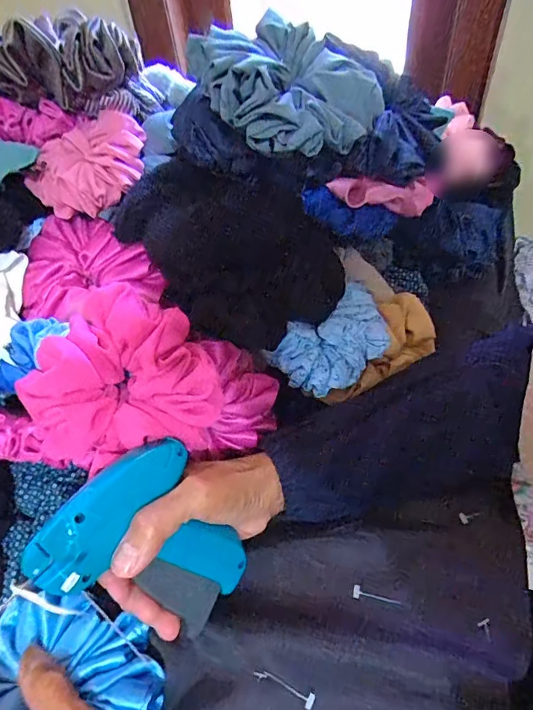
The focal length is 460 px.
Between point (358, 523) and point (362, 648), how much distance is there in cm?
7.8

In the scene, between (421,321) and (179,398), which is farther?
(421,321)

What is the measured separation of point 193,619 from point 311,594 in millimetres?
79

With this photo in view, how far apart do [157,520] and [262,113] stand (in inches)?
9.89

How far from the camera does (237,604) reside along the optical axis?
295 mm

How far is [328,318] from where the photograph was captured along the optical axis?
0.354m

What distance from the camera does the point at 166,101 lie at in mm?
427

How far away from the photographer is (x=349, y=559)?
32.2 cm

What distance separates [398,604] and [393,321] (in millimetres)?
208

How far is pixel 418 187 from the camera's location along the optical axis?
403 mm

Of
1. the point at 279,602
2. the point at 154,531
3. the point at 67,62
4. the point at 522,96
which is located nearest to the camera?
the point at 154,531

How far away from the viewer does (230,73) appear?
284 mm

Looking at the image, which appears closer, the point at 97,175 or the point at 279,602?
the point at 279,602

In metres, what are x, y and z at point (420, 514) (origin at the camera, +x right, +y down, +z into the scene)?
(0.113, 0.117, 0.334)

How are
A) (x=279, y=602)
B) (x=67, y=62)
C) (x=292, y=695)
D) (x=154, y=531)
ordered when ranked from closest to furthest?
(x=154, y=531)
(x=292, y=695)
(x=279, y=602)
(x=67, y=62)

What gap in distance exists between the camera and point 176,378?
0.279m

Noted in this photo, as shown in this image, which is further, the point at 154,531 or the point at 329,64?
the point at 329,64

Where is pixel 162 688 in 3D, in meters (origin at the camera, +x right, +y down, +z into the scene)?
(-0.063, 0.204, 0.277)

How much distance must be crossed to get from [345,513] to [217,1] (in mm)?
713

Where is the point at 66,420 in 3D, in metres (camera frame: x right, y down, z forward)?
(-0.121, 0.039, 0.274)

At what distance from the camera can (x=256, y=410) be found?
1.099ft

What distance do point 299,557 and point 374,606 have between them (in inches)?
2.26

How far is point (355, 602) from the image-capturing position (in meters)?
0.304
